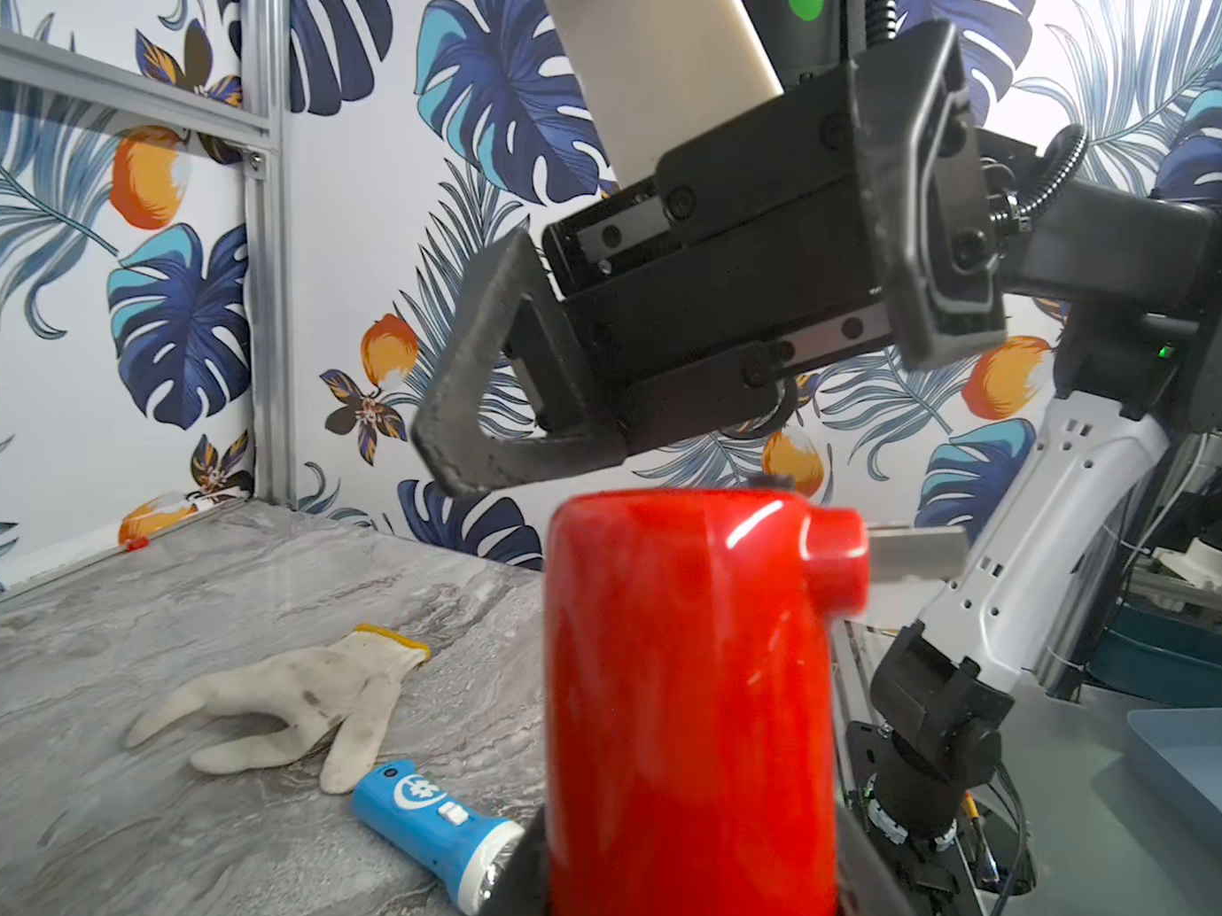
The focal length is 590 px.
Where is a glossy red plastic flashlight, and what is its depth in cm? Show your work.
Pixel: (696, 585)
Edges: (548, 776), (834, 776)
Size in the image = 834 - 548 = 286 px
True size: about 3.2 cm
Depth = focal length * true size / size in the image = 590 * 3.2 / 286 = 6.6 cm
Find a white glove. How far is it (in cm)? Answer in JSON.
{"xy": [335, 684], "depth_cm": 45.3}
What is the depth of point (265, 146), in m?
0.664
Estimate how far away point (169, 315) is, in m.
0.632
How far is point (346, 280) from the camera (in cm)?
72.7
